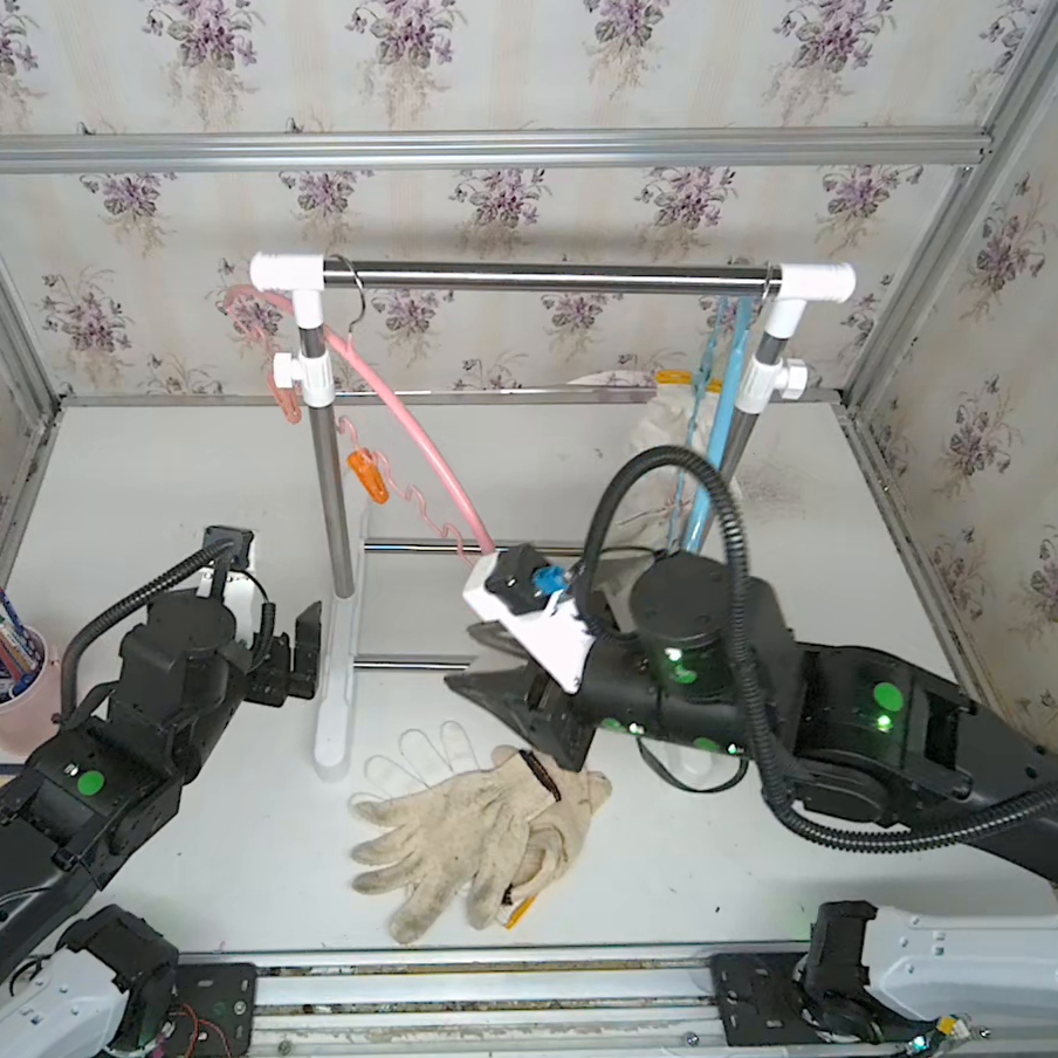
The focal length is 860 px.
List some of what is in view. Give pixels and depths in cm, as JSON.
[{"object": "aluminium base rail", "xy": [556, 1010], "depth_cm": 76.3}]
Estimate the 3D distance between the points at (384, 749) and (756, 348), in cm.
54.6
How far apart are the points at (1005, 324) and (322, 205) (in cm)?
82.6
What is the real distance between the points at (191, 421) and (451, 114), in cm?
57.8
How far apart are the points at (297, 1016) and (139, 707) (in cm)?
39.8
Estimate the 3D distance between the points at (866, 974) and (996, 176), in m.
0.861
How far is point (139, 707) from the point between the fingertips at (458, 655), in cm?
21.2
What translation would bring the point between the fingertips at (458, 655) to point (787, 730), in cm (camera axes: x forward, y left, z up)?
-14.7, -16.9, -0.9
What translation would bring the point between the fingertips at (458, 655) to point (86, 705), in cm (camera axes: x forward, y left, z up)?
-3.5, 24.7, -2.5
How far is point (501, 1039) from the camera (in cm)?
74.1
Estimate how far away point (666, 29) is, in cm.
90.6
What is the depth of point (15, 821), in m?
0.497
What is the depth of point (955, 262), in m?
1.073
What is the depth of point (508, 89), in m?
0.957
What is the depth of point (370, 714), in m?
0.923
